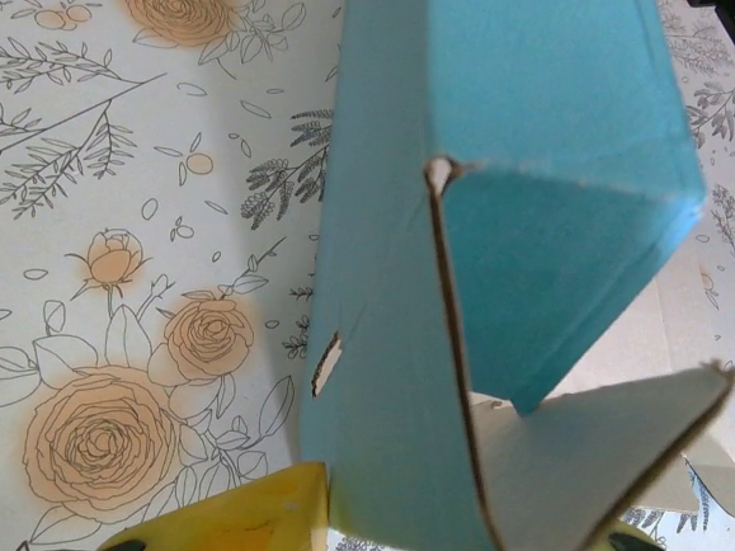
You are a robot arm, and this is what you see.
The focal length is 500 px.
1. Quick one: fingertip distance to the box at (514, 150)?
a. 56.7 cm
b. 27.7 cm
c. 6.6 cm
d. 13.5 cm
c.
